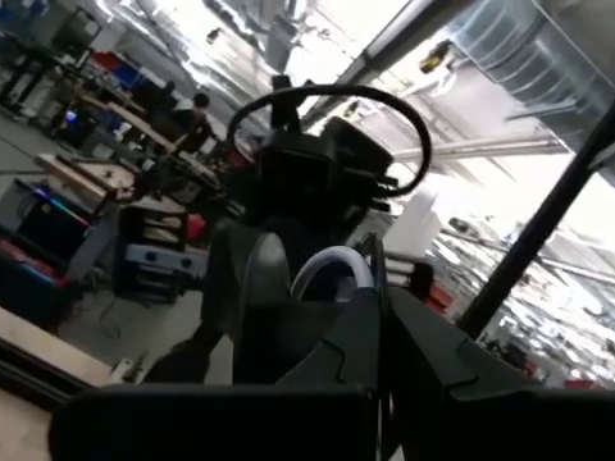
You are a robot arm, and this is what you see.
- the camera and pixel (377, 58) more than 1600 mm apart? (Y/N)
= Y.
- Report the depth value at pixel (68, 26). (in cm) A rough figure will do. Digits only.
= 483
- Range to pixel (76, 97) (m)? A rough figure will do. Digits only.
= 4.85
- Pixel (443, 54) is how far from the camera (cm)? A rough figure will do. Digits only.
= 343
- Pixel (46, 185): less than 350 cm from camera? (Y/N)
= Y.
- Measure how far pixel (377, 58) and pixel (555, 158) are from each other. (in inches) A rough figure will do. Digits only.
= 72
